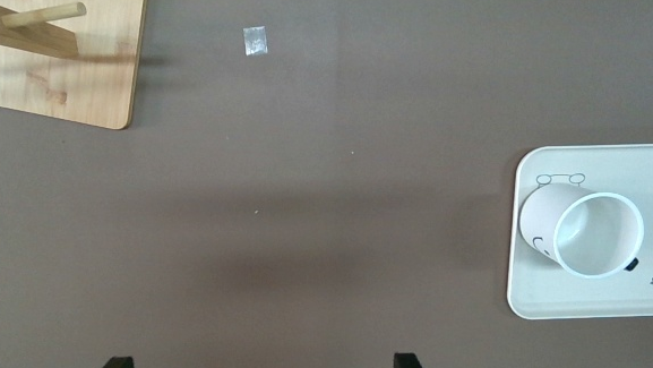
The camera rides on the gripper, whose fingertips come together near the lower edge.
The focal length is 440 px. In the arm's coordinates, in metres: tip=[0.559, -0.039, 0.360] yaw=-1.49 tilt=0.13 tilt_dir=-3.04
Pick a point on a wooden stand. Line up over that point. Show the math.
Wooden stand: pixel (66, 41)
Going straight down, the gripper lands at: (284, 185)
Gap right in the picture: about -0.226 m
Gap up in the picture: about 0.164 m
Picture right, in the arm's axes = (cos(yaw), sin(yaw)) = (cos(-1.49), sin(-1.49)) = (0.081, -0.997)
Picture up, in the arm's axes = (-sin(yaw), cos(yaw)) = (0.997, 0.081)
Move = gap right * picture right + gap up * picture up = -0.226 * (0.081, -0.997) + 0.164 * (0.997, 0.081) = (0.145, 0.239) m
Target = tip + move = (0.559, -0.039) + (0.145, 0.239) = (0.704, 0.200) m
Distance to move = sqrt(0.145^2 + 0.239^2) = 0.280 m
Already lined up (within 0.02 m)? 0.280 >= 0.02, so no
